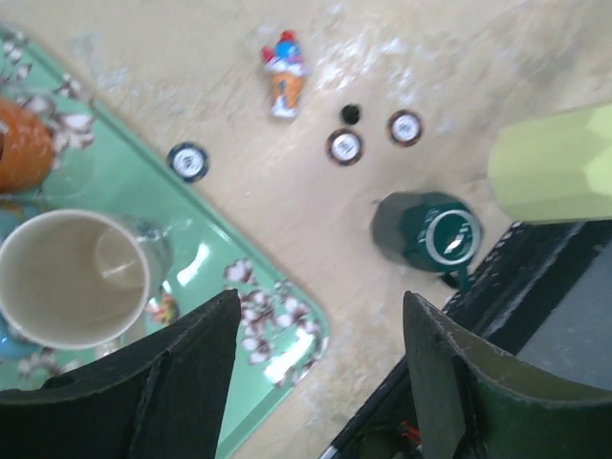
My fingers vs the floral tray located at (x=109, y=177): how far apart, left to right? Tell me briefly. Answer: Roughly 215 mm left.
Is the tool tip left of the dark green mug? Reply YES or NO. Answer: YES.
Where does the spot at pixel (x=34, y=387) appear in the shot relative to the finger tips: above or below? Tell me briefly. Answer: The spot at pixel (x=34, y=387) appears below the finger tips in the shot.
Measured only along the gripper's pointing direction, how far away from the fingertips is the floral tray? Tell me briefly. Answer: About 220 mm, forward only.
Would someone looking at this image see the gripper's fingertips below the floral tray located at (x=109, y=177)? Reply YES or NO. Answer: YES.
